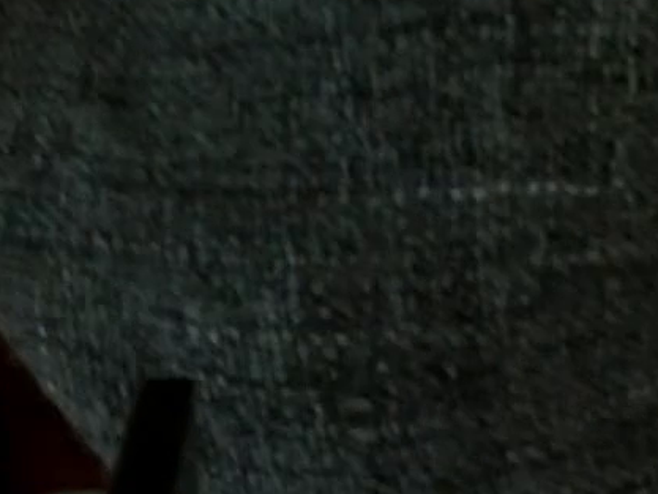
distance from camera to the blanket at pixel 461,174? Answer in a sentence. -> The z-distance from the camera to the blanket at pixel 461,174 is 21.4 cm.
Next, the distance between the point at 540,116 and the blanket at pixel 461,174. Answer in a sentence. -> distance from the point at 540,116 to the blanket at pixel 461,174 is roughly 1.8 cm
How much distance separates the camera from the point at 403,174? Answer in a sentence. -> Seen from the camera, the point at 403,174 lies at a depth of 21.2 cm.
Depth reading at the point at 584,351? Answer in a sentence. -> The distance from the camera to the point at 584,351 is 23.5 cm.
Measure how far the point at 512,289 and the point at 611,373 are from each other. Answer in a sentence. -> The estimated distance from the point at 611,373 to the point at 512,289 is 3.3 cm.
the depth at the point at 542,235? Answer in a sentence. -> The depth of the point at 542,235 is 22.2 cm.
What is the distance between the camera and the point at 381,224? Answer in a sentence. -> The photo places the point at 381,224 at a depth of 21.4 cm.
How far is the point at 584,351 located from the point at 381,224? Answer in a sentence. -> Measured point to point, the point at 584,351 and the point at 381,224 are 5.3 cm apart.
